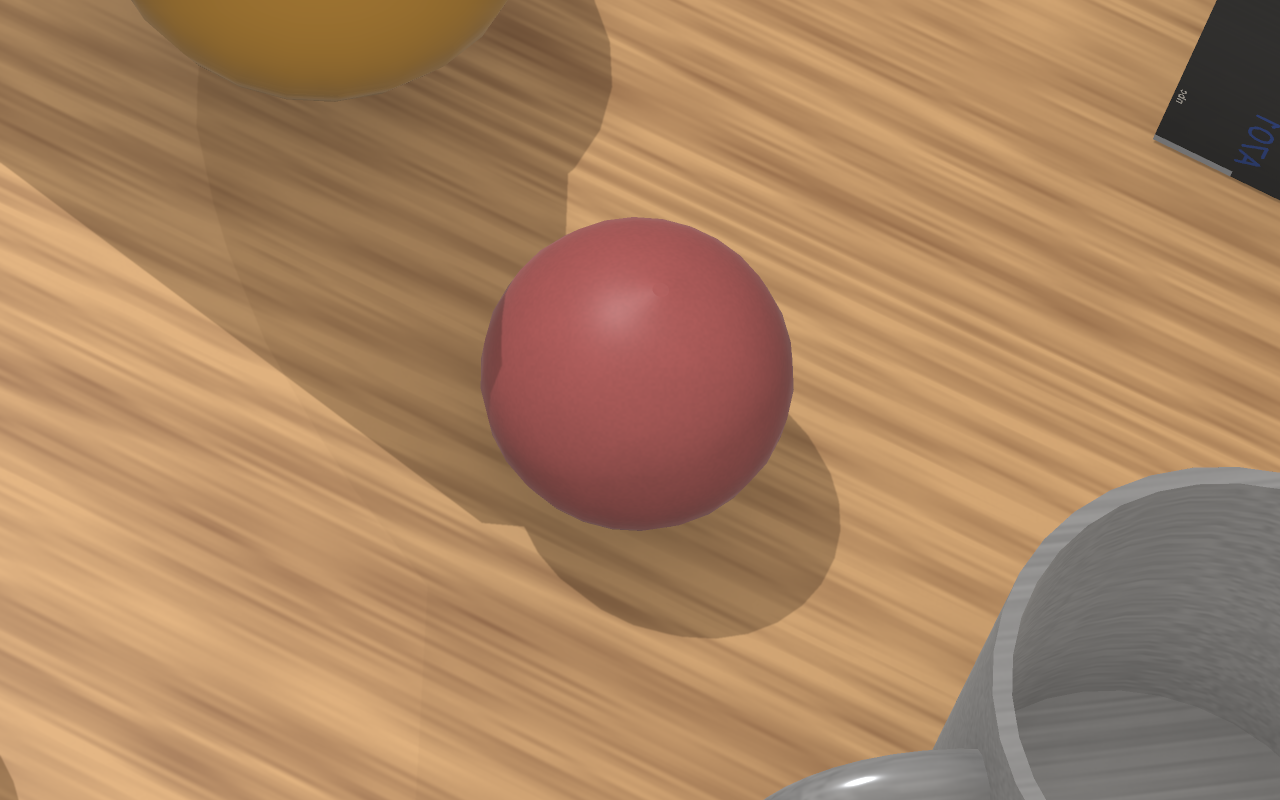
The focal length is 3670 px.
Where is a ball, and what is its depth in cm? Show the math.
Position in the image: (637, 374)
Endpoints: (526, 484), (747, 263)
Span in the image = √((747 - 526)² + (484 - 263)²) = 313 px
Real span ≈ 5.3 cm
Distance = focal length · real span / span in the image = 3670 · 5.3 / 313 = 62.1 cm
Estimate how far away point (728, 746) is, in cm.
62.2
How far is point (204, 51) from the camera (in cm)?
64.5
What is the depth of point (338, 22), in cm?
63.0
